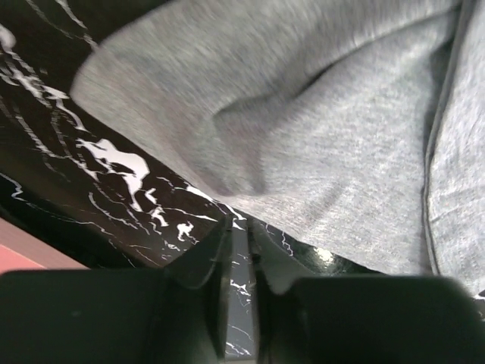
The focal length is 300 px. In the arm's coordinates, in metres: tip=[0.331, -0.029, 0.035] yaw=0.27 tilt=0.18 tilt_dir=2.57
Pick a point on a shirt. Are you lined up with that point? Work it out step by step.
Shirt: at (318, 136)
Going straight down, the gripper lands at: (244, 198)
Error right in the picture ≈ 0.031 m
Error up in the picture ≈ 0.048 m
Picture right, in the arm's axes = (cos(yaw), sin(yaw)) = (cos(0.27), sin(0.27)) = (0.964, 0.267)
Picture up, in the arm's axes = (-sin(yaw), cos(yaw)) = (-0.267, 0.964)
Move = error right × picture right + error up × picture up = 0.031 × (0.964, 0.267) + 0.048 × (-0.267, 0.964) = (0.017, 0.055) m
Goal = tip + move = (0.331, -0.029) + (0.017, 0.055) = (0.348, 0.026) m
Distance to move = √(0.017² + 0.055²) = 0.058 m
Lined up (within 0.02 m)? 0.058 ≥ 0.02, so no
